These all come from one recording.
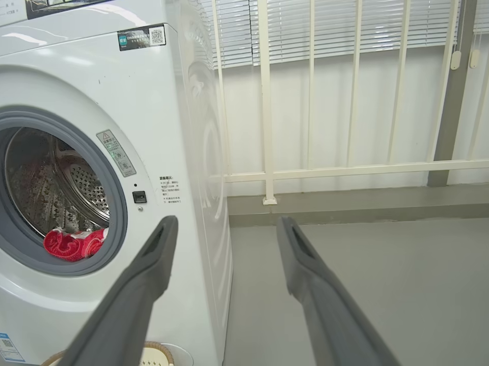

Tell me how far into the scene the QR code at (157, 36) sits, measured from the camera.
about 33.8 centimetres
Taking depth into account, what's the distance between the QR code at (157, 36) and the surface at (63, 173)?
about 70.6 centimetres
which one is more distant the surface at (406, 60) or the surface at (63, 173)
the surface at (406, 60)
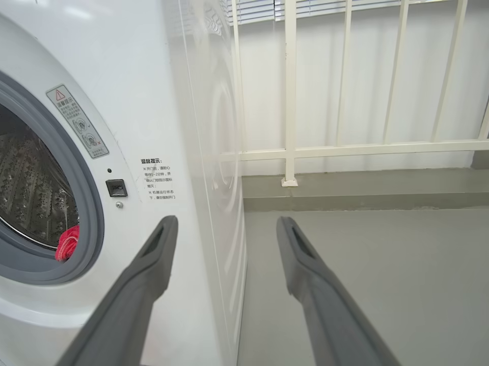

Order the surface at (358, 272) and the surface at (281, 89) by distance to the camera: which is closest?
the surface at (358, 272)
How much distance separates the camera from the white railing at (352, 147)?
about 120.7 centimetres
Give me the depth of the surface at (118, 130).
about 24.1 centimetres
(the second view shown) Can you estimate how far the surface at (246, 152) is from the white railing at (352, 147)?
about 48.8 centimetres
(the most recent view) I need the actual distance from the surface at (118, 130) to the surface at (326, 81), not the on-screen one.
about 117.0 centimetres
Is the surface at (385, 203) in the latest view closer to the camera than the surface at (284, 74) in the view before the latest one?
yes
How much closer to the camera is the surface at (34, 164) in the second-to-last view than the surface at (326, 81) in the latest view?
51.5 centimetres
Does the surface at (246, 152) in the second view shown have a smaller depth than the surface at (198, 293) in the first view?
no
